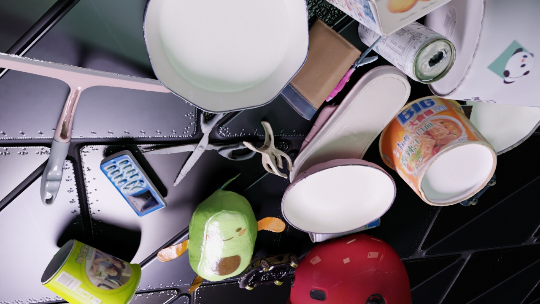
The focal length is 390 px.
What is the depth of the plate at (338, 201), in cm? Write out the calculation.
Edge pixels: (280, 207), (395, 185)
Actual span parallel to the image plane ≈ 19.8 cm
Span in the image = √((395 − 280)² + (207 − 185)²) = 117 px
Distance = focal length × actual span ÷ span in the image = 390 × 19.8 ÷ 117 = 66.0 cm
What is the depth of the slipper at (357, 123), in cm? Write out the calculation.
Edge pixels: (384, 66), (291, 181)
Actual span parallel to the image plane ≈ 24.0 cm
Span in the image = √((384 − 291)² + (181 − 66)²) = 148 px
Distance = focal length × actual span ÷ span in the image = 390 × 24.0 ÷ 148 = 63.2 cm
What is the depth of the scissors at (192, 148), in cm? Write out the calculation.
Edge pixels: (173, 185), (242, 142)
Actual span parallel to the image plane ≈ 12.6 cm
Span in the image = √((242 − 173)² + (185 − 142)²) = 81 px
Distance = focal length × actual span ÷ span in the image = 390 × 12.6 ÷ 81 = 60.7 cm
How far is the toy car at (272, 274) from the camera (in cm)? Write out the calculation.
Edge pixels: (240, 276), (296, 267)
Actual span parallel to the image plane ≈ 11.2 cm
Span in the image = √((296 − 240)² + (276 − 267)²) = 57 px
Distance = focal length × actual span ÷ span in the image = 390 × 11.2 ÷ 57 = 76.6 cm
